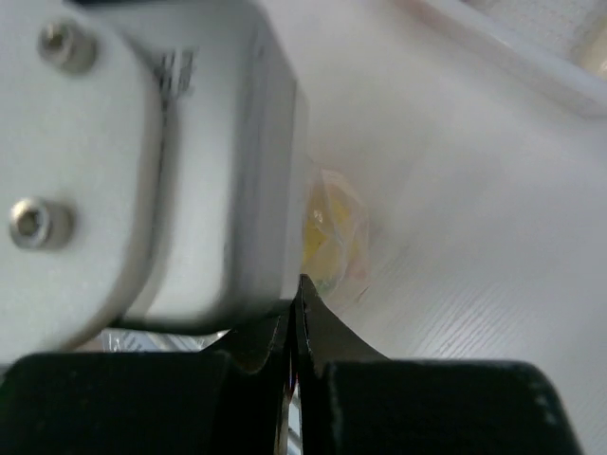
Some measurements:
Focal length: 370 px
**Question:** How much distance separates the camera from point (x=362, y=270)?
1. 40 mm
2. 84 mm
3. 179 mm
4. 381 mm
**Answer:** 4

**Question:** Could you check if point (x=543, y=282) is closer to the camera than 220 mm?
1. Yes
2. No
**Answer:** 2

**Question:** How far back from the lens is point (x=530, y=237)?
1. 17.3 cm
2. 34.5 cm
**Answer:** 2

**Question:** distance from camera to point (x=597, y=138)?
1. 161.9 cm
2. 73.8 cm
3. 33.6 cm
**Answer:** 3

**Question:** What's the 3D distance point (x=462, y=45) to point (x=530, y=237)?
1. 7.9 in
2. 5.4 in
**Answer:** 1

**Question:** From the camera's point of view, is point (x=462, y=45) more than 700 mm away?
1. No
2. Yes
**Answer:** 1

